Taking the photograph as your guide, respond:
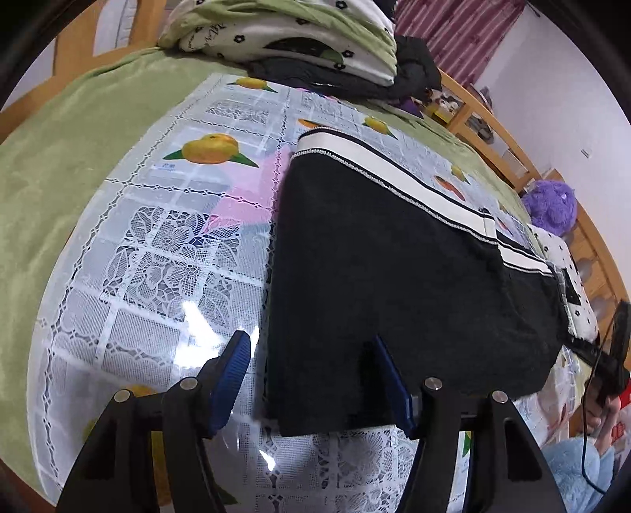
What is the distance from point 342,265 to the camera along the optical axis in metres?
0.147

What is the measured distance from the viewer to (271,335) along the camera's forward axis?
11.9 centimetres

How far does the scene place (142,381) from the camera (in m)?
0.085

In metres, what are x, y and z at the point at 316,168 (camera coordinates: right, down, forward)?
(0.004, -0.085, 0.183)

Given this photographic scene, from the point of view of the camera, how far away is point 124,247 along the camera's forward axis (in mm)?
114

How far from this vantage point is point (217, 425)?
63mm

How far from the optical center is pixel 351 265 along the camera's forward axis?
15.1 cm

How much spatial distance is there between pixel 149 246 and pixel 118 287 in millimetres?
33

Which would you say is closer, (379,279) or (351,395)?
(351,395)

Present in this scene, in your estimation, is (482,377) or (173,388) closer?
(173,388)

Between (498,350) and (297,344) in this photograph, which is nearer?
(297,344)

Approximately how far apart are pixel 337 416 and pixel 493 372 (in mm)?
152

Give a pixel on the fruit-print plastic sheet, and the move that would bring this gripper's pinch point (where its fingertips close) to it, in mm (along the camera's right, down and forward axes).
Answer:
(165, 236), offset (-91, -58, 0)

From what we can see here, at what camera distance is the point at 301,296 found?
5.06 inches

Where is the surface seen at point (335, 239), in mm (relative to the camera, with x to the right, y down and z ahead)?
(16, -22, 155)

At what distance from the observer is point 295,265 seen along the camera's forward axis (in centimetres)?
13.7

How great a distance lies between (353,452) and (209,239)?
15.3cm

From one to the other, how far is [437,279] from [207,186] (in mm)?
198
